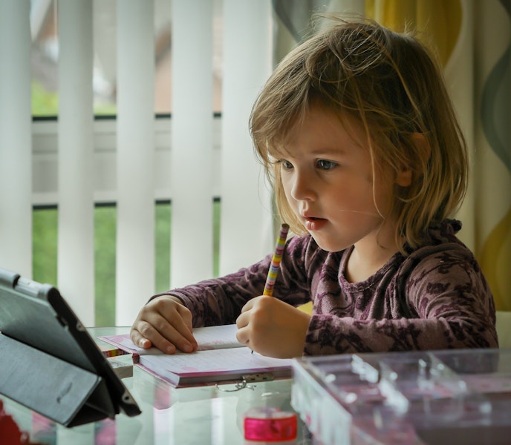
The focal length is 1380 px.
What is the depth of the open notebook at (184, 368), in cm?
184.1
